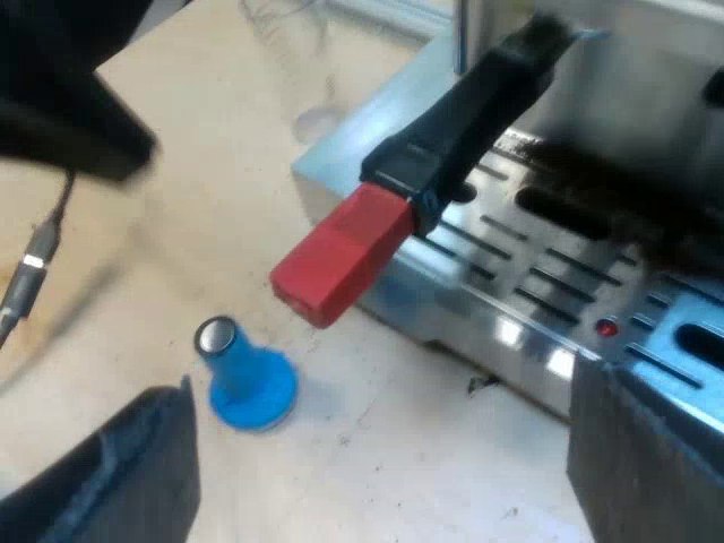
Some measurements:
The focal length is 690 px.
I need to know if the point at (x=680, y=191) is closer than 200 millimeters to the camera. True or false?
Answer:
false
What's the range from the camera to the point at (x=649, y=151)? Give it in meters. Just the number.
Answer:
0.369
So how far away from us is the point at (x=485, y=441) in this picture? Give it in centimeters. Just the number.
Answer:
37.2
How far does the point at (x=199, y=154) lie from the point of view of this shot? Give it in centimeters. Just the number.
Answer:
53.8
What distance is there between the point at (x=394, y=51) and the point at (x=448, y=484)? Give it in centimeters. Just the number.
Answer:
37.3
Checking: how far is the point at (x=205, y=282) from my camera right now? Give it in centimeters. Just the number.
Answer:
46.3
